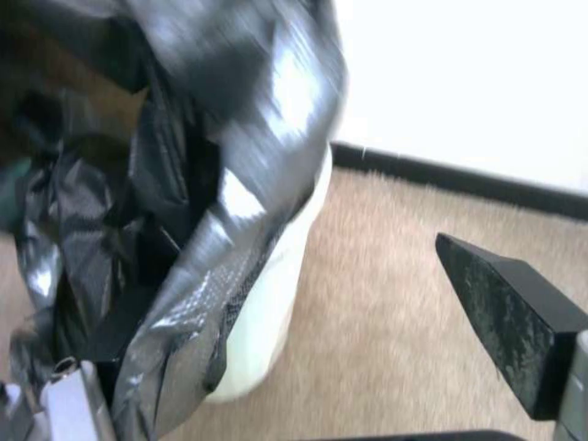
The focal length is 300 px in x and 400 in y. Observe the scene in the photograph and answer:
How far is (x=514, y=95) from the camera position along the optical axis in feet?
2.051

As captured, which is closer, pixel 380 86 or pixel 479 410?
pixel 479 410

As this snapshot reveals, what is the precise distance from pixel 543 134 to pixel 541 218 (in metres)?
0.160

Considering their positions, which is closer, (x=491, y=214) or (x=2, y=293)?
(x=2, y=293)

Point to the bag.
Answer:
(184, 202)

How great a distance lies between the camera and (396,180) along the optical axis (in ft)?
2.409

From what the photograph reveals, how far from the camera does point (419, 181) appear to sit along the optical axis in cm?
74.1

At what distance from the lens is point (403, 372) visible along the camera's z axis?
0.494 metres

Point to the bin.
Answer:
(275,288)

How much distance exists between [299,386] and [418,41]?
0.535 m

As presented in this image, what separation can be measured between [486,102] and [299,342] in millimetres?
555

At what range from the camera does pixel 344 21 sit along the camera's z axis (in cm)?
57.4

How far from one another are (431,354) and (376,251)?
17.9cm

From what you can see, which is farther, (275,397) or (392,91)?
(392,91)

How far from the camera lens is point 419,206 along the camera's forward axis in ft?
2.299

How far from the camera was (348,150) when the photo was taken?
2.501ft

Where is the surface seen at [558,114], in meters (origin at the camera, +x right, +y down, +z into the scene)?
(0.569, -0.174, 0.636)

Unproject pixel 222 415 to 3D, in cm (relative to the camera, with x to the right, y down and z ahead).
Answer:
(-10.7, 21.5, 43.7)

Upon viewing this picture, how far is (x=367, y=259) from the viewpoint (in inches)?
23.96
